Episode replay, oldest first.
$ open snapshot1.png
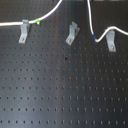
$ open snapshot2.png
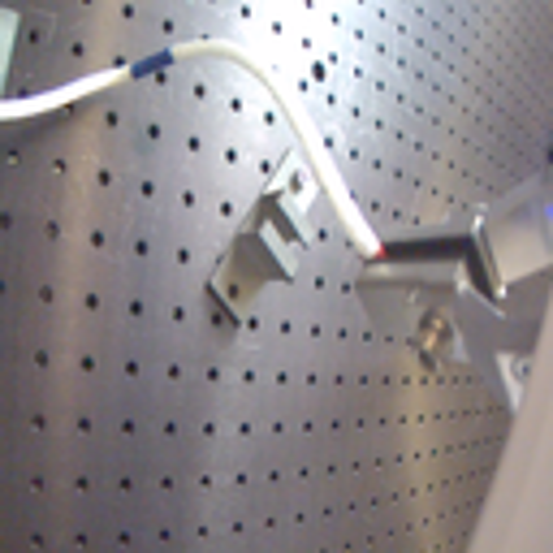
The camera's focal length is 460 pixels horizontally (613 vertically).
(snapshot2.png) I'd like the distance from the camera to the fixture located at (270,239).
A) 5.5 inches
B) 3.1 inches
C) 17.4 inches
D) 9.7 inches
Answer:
D) 9.7 inches
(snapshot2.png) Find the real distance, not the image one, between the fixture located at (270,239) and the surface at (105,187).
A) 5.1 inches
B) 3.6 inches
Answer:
B) 3.6 inches
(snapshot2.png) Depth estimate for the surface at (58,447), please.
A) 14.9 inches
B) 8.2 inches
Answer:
B) 8.2 inches
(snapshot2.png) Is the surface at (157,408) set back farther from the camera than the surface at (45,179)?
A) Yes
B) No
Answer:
A) Yes
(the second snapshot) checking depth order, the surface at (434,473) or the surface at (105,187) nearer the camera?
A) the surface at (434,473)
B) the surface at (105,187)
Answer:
B) the surface at (105,187)
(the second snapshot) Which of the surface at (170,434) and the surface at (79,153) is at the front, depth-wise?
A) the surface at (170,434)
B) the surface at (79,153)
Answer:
B) the surface at (79,153)
